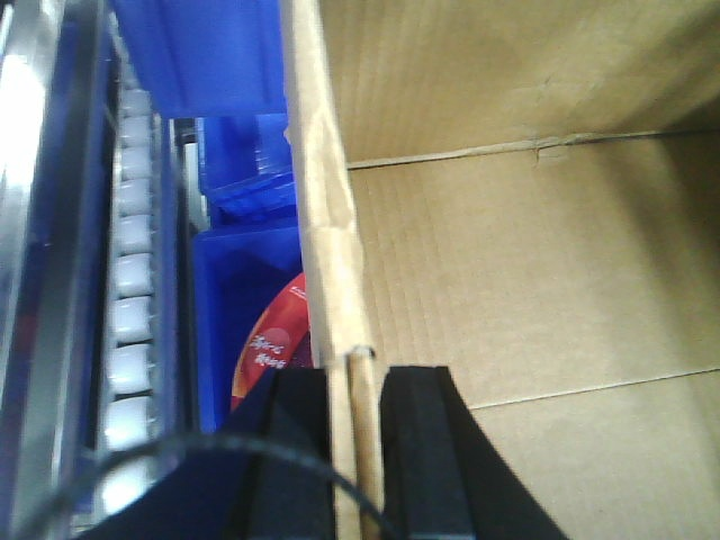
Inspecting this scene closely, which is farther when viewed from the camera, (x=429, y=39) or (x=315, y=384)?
(x=429, y=39)

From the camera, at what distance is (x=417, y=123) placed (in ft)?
1.018

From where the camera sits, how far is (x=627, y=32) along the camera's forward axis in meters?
0.278

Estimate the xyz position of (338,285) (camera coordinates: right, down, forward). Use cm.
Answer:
(-0.2, 0.8, 10.9)

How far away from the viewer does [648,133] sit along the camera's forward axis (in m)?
0.358

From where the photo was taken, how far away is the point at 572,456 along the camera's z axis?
0.953 ft

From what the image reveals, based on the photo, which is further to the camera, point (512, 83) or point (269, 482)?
point (512, 83)

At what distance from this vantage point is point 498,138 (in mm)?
336

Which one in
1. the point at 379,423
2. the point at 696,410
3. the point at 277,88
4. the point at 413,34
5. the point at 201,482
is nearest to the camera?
the point at 201,482

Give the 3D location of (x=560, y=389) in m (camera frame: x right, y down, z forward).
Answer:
(0.115, 0.077, 0.301)

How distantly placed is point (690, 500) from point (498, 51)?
0.249 metres

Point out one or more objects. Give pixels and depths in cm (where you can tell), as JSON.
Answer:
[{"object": "blue bin", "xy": [242, 282]}, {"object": "open carton", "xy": [540, 282], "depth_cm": 31.9}]

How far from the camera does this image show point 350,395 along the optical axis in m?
0.097

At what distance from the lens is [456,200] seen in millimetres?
332

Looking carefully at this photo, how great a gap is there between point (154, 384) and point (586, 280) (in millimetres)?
294

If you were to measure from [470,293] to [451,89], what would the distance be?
111 mm

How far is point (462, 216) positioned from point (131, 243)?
0.275 meters

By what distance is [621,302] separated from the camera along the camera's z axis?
324 mm
